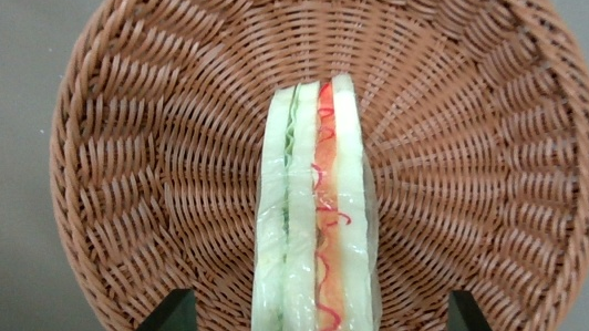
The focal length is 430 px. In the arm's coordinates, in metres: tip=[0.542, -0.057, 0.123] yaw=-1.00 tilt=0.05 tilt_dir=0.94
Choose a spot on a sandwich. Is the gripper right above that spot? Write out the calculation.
Sandwich: pixel (316, 244)
Going straight down, the gripper lands at: (326, 290)
Offset right in the image ~ -0.006 m
Offset up in the image ~ 0.015 m
Image right, in the arm's axes = (cos(yaw), sin(yaw)) = (cos(-1.00), sin(-1.00)) = (0.540, -0.841)
Image up, in the arm's axes = (-sin(yaw), cos(yaw)) = (0.841, 0.540)
Move = offset right * image right + offset up * image up = -0.006 * (0.540, -0.841) + 0.015 * (0.841, 0.540) = (0.009, 0.013) m
New position = tip + move = (0.542, -0.057) + (0.009, 0.013) = (0.551, -0.044) m
Length of the move = sqrt(0.009**2 + 0.013**2) = 0.016 m
Lined up (within 0.02 m)? 0.016 < 0.02, so yes
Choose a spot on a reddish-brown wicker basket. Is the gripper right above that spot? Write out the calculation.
Reddish-brown wicker basket: pixel (497, 99)
Going straight down, the gripper lands at: (326, 290)
Offset right in the image ~ 0.095 m
Offset up in the image ~ 0.076 m
Image right, in the arm's axes = (cos(yaw), sin(yaw)) = (cos(-1.00), sin(-1.00)) = (0.540, -0.841)
Image up, in the arm's axes = (-sin(yaw), cos(yaw)) = (0.841, 0.540)
Move = offset right * image right + offset up * image up = 0.095 * (0.540, -0.841) + 0.076 * (0.841, 0.540) = (0.115, -0.039) m
New position = tip + move = (0.542, -0.057) + (0.115, -0.039) = (0.657, -0.096) m
Length of the move = sqrt(0.115**2 + (-0.039)**2) = 0.121 m
Lined up (within 0.02 m)? 0.121 >= 0.02, so no
